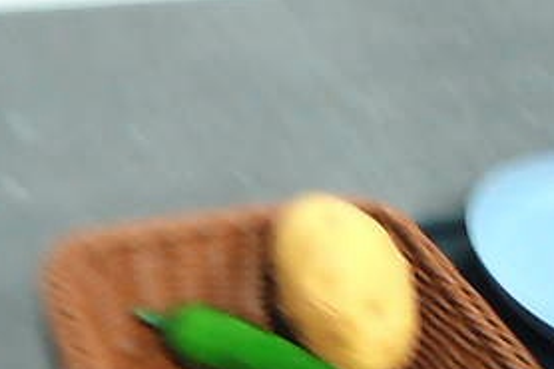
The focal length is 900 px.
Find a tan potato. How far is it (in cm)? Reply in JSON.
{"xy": [345, 280], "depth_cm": 41.6}
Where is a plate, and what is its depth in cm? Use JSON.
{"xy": [549, 242], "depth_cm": 55.8}
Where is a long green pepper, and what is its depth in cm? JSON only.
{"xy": [220, 346], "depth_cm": 42.7}
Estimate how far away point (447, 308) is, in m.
0.43
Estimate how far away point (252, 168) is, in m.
0.62
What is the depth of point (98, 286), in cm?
44.1
